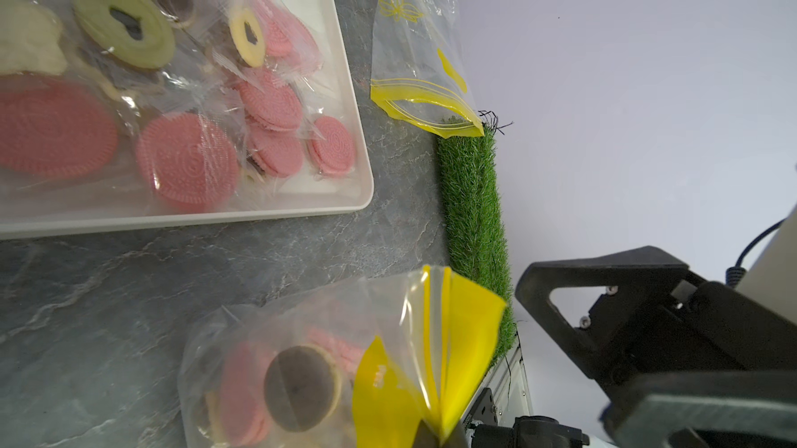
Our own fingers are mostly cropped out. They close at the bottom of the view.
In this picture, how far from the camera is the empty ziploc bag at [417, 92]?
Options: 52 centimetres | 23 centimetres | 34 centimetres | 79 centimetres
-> 34 centimetres
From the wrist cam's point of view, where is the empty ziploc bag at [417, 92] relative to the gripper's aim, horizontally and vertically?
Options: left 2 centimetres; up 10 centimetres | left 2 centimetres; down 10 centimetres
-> left 2 centimetres; up 10 centimetres
